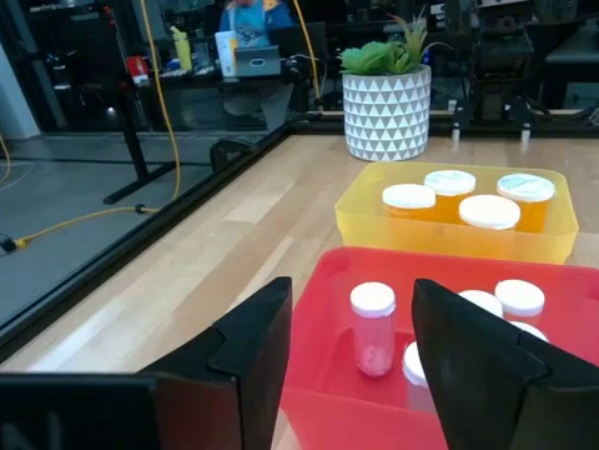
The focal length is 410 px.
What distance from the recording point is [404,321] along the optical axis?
0.29 m

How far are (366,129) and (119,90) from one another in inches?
81.57

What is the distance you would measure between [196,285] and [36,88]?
4.38 m

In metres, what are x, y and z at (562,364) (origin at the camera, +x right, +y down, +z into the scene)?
(0.040, 0.021, 0.059)

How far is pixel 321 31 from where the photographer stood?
7.247 ft

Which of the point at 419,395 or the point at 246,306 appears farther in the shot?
the point at 419,395

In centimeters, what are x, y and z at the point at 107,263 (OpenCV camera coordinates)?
(-19.4, 3.9, 41.7)

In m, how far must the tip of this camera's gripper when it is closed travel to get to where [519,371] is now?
0.05

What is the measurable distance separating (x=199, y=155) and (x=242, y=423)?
3.35 meters

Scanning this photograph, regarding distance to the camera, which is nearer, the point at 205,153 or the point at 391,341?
the point at 391,341

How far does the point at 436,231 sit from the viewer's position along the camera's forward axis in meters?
0.31

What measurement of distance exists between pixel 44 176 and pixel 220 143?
3254 millimetres

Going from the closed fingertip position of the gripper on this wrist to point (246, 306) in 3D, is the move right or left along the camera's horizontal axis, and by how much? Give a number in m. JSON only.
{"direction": "left", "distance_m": 0.026}

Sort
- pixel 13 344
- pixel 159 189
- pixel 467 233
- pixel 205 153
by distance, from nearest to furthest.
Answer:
pixel 467 233 → pixel 13 344 → pixel 159 189 → pixel 205 153

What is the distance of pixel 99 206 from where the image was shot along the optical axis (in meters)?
2.64

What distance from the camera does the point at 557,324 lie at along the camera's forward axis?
0.25m

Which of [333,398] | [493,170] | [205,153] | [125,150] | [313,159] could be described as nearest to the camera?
[333,398]

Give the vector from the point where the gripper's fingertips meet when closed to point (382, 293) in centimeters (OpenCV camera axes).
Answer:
(3.6, 2.1, 13.6)

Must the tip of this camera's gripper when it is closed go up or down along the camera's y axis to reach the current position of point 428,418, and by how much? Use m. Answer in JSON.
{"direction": "down", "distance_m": 0.063}

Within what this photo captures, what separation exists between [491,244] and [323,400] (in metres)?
0.18

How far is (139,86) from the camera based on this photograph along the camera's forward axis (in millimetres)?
2211

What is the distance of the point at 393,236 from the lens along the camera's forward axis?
12.82 inches

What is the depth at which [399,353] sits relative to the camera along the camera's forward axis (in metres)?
0.28

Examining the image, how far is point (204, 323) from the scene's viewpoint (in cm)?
33.7

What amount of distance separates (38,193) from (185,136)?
4.173ft

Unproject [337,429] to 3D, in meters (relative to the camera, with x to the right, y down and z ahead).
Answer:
(0.019, 0.102, 0.199)

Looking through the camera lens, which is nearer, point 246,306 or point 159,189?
point 246,306
